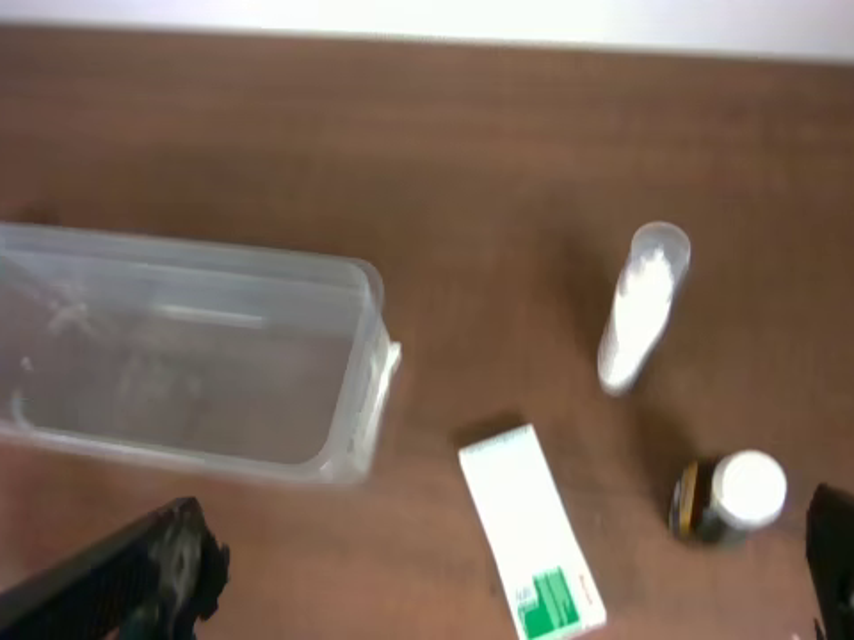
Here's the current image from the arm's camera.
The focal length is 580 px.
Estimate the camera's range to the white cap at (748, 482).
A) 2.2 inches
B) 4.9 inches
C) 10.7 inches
C) 10.7 inches

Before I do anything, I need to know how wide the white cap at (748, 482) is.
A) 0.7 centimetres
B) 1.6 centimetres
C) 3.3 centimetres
C) 3.3 centimetres

